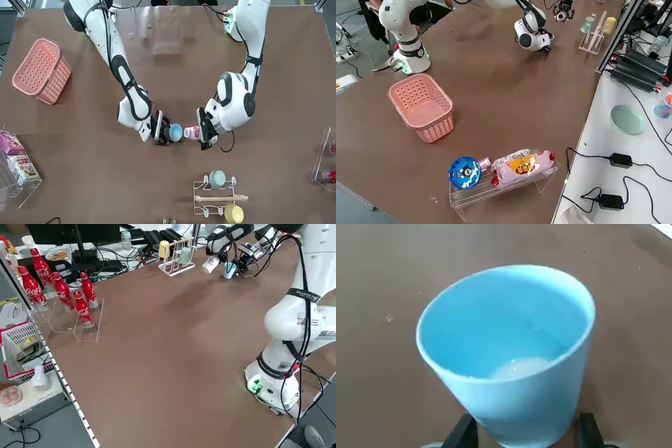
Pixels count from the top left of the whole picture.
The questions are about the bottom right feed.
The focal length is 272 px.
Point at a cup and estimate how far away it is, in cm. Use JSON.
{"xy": [523, 347], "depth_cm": 16.8}
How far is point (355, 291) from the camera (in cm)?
30.4
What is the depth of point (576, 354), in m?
0.10
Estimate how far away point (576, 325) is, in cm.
13.3
